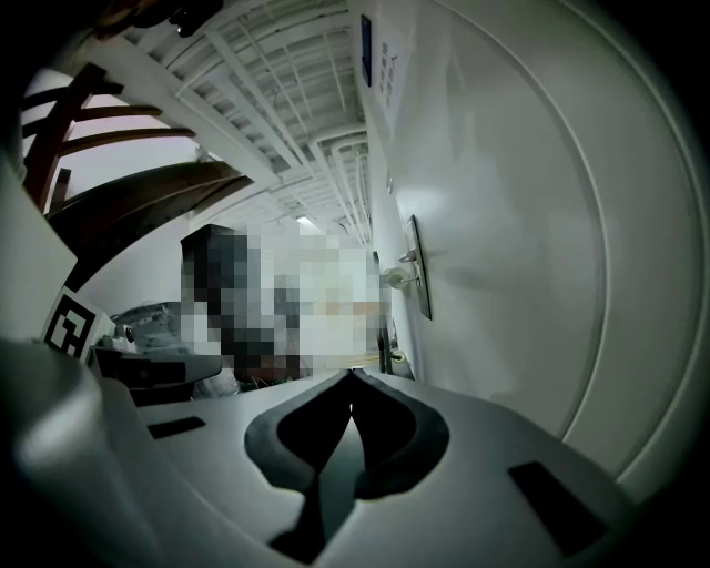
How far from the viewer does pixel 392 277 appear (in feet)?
2.94

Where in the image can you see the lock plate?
(417, 269)

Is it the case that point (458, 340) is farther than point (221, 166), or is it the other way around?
point (221, 166)

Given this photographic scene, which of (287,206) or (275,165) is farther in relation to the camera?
(287,206)

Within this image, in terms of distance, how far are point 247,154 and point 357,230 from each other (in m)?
3.56

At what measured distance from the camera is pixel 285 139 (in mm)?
1157

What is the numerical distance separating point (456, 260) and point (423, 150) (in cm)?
25.0

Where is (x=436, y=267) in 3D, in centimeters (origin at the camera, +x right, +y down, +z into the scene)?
(21.2, -4.7, 39.4)

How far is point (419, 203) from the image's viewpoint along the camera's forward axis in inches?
15.84

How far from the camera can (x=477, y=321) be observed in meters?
0.25

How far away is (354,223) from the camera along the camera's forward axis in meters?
3.93

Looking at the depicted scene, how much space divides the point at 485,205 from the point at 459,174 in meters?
0.07

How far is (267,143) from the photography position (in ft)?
4.44

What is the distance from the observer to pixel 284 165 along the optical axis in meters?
1.64

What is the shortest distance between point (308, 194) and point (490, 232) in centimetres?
305.1

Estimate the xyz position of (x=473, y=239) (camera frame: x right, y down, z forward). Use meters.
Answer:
(0.189, -0.075, 0.224)

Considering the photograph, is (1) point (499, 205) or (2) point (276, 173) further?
(2) point (276, 173)

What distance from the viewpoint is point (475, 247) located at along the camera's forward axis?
22.4 cm
